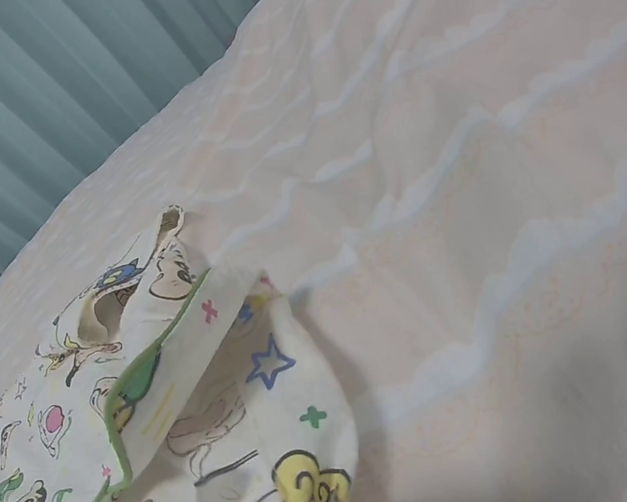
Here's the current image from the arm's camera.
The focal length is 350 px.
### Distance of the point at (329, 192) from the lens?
21.3 centimeters.

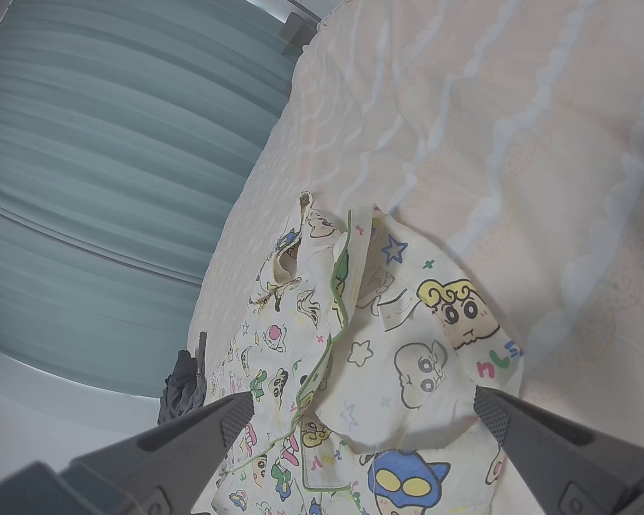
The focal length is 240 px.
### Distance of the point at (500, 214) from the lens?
11.0 centimeters.

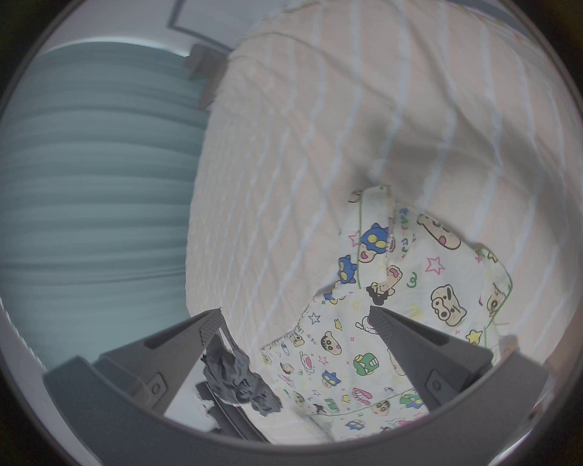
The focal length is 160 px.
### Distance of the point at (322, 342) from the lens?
27.1 centimeters.

